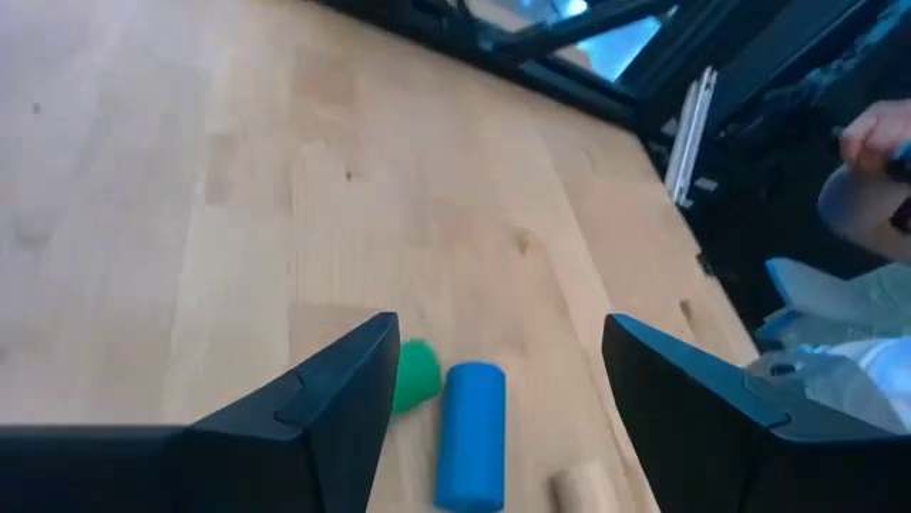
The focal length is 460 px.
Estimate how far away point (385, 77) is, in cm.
37.0
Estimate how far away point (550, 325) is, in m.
0.305
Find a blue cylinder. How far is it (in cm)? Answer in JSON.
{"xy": [473, 413], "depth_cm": 20.6}
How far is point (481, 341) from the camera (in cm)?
26.7
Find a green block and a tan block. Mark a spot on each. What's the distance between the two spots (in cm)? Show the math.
Green block: pixel (414, 374), depth ≈ 20.1 cm
Tan block: pixel (582, 489), depth ≈ 21.7 cm
Offset across the image ≈ 9.7 cm
Depth offset = 21.7 - 20.1 = 1.6 cm
Distance = sqrt(offset across the image^2 + depth offset^2) = sqrt(9.7^2 + 1.6^2) = 9.8 cm
